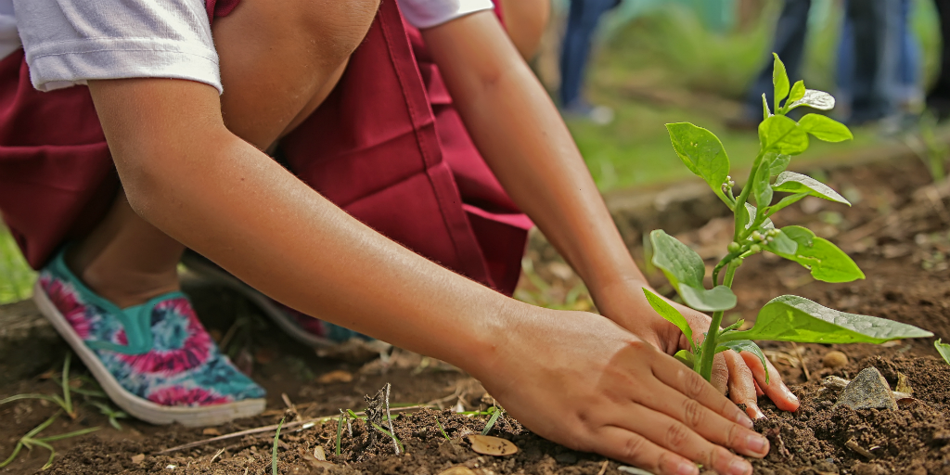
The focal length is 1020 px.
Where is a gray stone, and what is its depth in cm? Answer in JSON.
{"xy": [867, 392], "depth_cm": 55.8}
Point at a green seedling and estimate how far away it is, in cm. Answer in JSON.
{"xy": [763, 237], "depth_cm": 49.2}
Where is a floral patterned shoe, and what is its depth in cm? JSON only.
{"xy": [147, 353], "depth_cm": 68.4}
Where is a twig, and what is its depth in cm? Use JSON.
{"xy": [273, 429], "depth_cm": 63.3}
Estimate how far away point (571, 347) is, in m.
0.516
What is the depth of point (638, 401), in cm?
51.3
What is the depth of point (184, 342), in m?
0.694
